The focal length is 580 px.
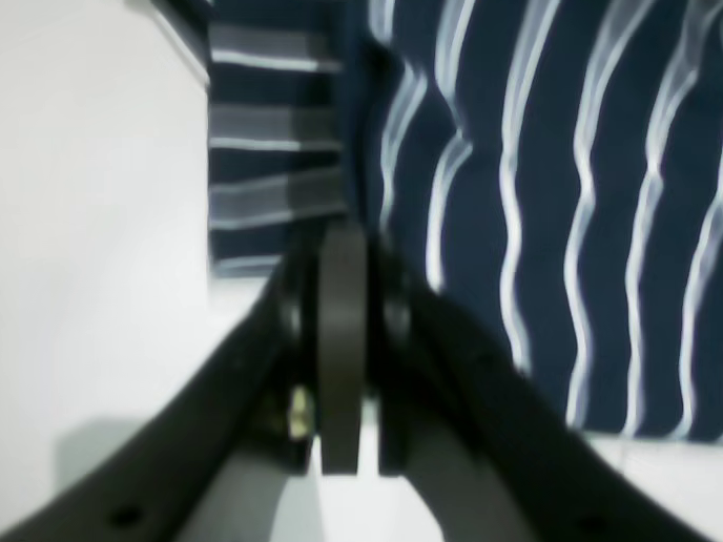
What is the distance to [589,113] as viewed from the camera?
7.94 inches

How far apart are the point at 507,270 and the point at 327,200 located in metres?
0.064

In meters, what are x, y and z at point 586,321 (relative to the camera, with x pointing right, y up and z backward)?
(0.077, -0.018, -0.197)

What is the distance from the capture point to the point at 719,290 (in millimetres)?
209

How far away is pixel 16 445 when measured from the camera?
6.30 inches

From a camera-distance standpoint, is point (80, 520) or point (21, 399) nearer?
point (80, 520)

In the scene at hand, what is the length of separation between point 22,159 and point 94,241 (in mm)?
30

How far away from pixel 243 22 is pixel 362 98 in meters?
0.043

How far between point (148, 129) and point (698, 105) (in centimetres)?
18.9

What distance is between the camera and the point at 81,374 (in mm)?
166

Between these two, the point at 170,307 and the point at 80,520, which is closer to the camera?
the point at 80,520

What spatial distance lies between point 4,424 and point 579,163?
7.77 inches

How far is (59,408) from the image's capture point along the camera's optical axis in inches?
6.45

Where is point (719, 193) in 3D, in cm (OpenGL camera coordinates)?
(13.0, 2.8, -21.2)

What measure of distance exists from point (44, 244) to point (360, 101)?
0.103 m

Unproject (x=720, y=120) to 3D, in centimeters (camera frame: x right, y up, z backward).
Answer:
(13.0, 5.4, -21.4)

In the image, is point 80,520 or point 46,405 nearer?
point 80,520

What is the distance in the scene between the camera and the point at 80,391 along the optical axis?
166mm

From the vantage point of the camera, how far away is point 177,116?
181 millimetres

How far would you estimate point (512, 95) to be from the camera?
19.5 cm

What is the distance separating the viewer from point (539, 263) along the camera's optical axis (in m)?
0.194
